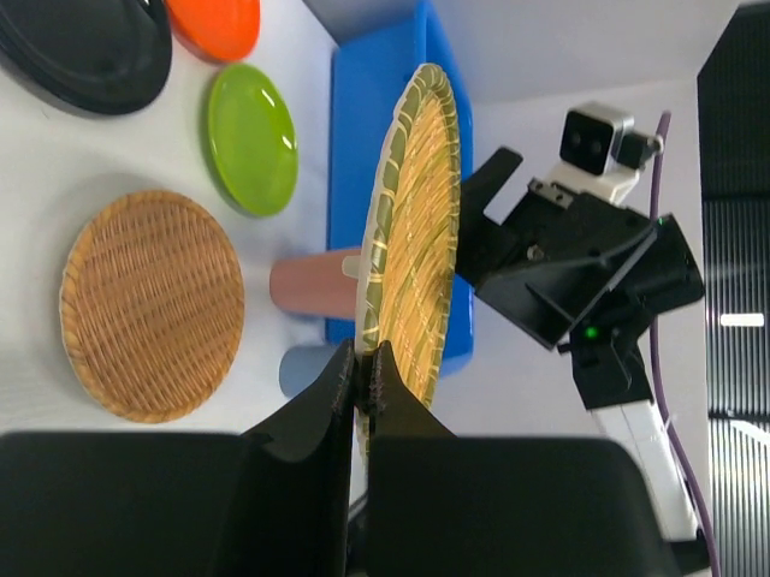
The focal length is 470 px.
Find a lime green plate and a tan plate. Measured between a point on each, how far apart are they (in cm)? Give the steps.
Lime green plate: at (253, 141), depth ≈ 48.8 cm
Tan plate: at (153, 281), depth ≈ 36.1 cm
Gap in the image plane ≈ 15.4 cm
Depth gap = 48.8 - 36.1 = 12.7 cm
Total distance = √(gap in the image plane² + depth gap²) = √(15.4² + 12.7²) = 20.0 cm
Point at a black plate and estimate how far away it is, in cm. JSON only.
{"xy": [98, 53], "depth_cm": 32.1}
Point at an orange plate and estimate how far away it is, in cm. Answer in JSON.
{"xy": [223, 27], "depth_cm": 44.4}
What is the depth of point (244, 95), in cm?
47.3
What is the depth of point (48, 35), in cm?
29.0
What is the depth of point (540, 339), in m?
0.294
